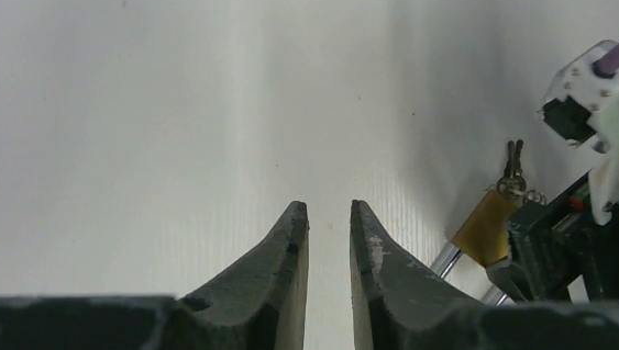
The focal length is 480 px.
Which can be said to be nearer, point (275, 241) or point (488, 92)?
point (275, 241)

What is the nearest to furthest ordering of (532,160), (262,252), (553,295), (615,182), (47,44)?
(262,252)
(615,182)
(553,295)
(47,44)
(532,160)

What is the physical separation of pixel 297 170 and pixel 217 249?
8.1 centimetres

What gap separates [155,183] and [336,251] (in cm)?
13.9

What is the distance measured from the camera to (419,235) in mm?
355

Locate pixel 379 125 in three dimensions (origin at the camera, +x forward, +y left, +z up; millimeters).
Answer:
(349, -52, 37)

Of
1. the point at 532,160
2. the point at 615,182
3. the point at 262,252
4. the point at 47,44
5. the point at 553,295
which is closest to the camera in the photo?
the point at 262,252

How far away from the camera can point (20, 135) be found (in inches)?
13.18

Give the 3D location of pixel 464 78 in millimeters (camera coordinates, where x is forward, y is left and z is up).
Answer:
(350, -117, 73)

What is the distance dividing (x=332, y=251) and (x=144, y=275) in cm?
13.4

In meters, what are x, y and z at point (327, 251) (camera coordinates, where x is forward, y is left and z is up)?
(0.352, -0.013, -0.056)

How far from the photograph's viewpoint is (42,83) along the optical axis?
334 mm

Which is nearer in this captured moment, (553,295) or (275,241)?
(275,241)

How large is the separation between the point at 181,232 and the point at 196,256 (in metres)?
0.02

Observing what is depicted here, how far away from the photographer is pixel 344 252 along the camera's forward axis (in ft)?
1.16

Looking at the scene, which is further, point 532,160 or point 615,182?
point 532,160

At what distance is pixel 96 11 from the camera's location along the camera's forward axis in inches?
13.10

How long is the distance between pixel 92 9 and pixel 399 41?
219 mm

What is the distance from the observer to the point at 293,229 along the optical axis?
119mm

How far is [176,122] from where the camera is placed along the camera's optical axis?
0.34 m

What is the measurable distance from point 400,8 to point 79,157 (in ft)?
0.83

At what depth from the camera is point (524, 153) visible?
0.36 meters

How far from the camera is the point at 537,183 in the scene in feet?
1.18
